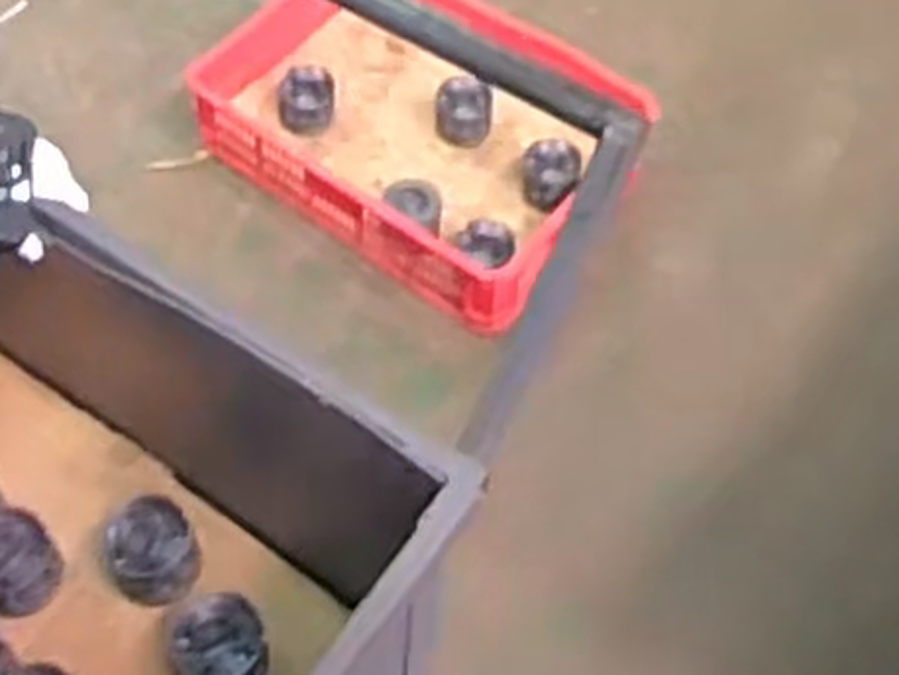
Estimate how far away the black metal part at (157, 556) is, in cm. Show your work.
Edge pixels: (150, 493), (150, 606)
Physical size ≈ 11.4 cm
Apparent size = 606 − 493 = 113 px
Focal length ≈ 1330 px
Distance from the camera = focal length × physical size ÷ apparent size = 1330 × 11.4 ÷ 113 = 134.2 cm
